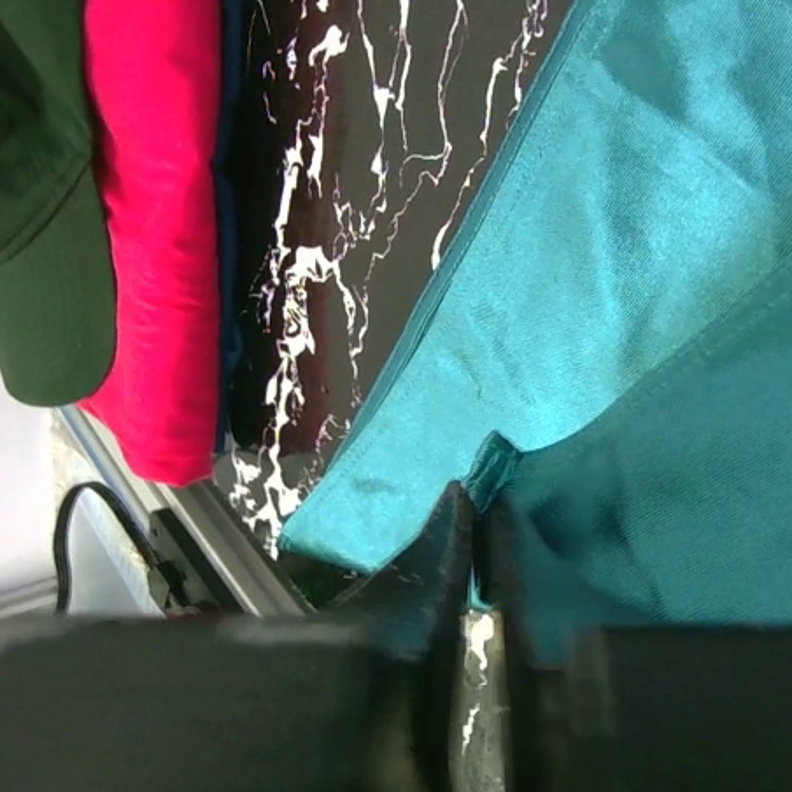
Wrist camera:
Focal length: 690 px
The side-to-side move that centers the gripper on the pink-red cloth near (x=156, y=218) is 131mm to the left.
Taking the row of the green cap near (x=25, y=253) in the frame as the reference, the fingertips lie below it.
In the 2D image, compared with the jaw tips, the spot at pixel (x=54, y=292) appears higher.
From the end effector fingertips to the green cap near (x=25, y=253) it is 269mm.
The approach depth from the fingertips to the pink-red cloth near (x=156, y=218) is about 158mm.
